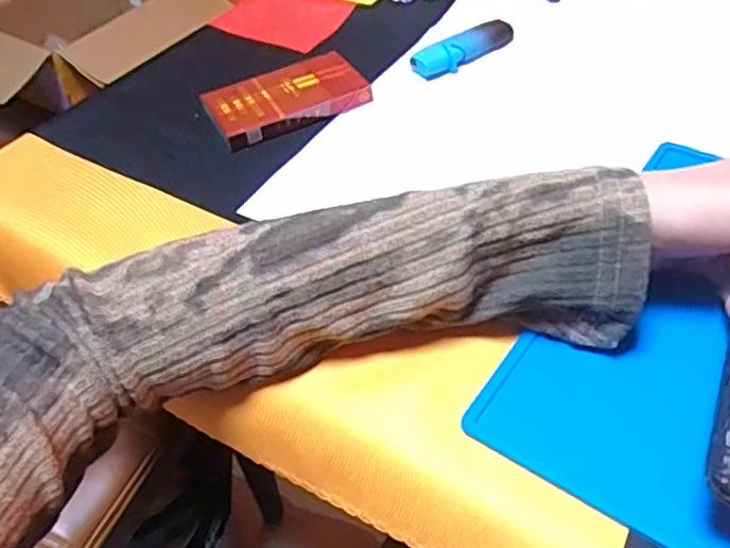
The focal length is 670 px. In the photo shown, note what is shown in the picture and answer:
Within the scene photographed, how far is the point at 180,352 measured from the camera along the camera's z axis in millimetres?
274

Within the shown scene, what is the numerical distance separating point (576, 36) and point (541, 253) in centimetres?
28.3

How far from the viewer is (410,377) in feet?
0.958

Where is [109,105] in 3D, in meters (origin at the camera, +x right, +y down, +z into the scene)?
(-0.182, -0.120, 0.477)

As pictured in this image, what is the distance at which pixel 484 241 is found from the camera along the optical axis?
0.276 m

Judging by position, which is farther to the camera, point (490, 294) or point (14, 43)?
point (14, 43)

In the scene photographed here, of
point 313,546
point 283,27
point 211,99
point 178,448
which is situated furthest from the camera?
point 313,546

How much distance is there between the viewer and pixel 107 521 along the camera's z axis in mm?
608

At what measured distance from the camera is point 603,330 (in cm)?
28.3

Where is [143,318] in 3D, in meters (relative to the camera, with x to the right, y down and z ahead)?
(-0.089, 0.018, 0.271)

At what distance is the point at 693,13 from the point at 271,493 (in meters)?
0.863

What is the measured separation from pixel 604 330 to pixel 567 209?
5.5 cm

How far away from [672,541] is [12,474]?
0.228m

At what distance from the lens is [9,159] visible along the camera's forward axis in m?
0.441

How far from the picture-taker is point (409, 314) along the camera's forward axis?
0.933 ft

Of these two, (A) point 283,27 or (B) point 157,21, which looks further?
(B) point 157,21

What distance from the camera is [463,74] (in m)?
0.468

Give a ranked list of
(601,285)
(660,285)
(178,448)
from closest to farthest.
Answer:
(601,285) < (660,285) < (178,448)

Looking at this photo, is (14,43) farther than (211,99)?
Yes

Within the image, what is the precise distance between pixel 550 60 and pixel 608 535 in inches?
13.46

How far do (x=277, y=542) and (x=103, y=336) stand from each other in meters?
0.869

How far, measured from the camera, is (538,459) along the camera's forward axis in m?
0.264

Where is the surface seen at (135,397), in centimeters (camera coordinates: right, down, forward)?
(-9.6, 5.2, 27.9)
